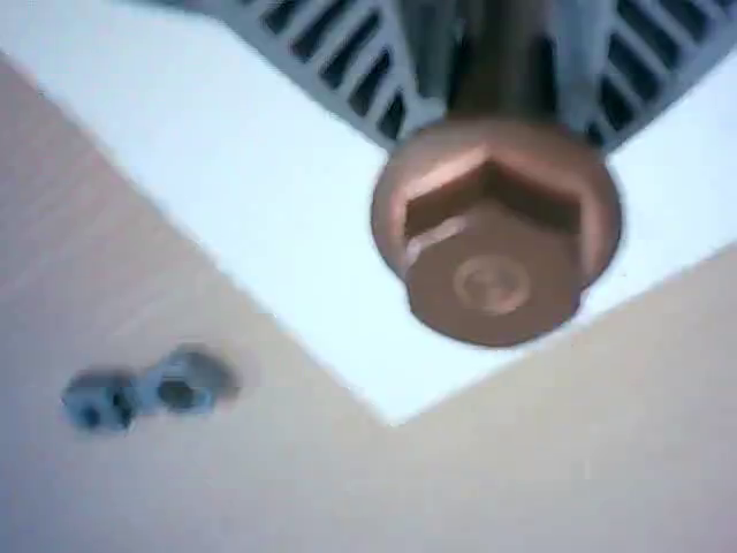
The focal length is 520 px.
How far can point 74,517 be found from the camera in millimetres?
297

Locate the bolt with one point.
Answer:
(495, 232)

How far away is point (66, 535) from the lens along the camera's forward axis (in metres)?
0.298

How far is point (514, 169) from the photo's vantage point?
0.068m
